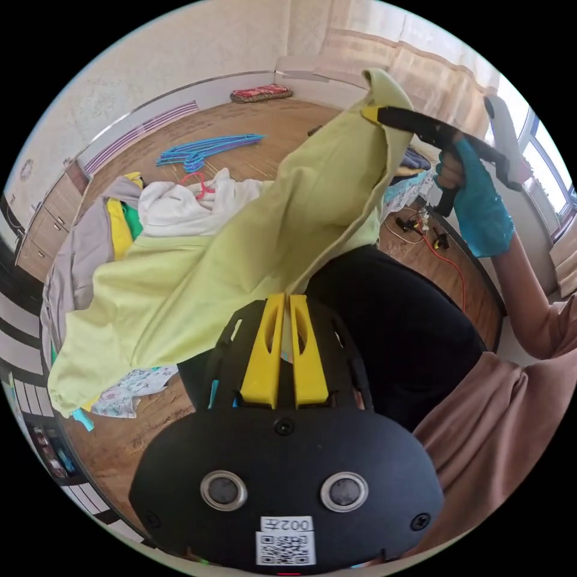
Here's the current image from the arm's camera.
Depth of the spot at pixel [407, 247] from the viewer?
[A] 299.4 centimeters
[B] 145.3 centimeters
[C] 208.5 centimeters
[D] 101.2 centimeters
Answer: D
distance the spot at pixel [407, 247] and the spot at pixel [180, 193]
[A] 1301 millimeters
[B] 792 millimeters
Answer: A
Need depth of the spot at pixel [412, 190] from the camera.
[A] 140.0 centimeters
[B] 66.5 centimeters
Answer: B
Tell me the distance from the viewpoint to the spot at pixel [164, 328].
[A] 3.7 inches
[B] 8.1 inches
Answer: B
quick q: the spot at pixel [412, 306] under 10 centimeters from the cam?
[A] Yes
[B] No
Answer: B
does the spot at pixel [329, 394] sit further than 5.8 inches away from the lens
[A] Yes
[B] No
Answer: B
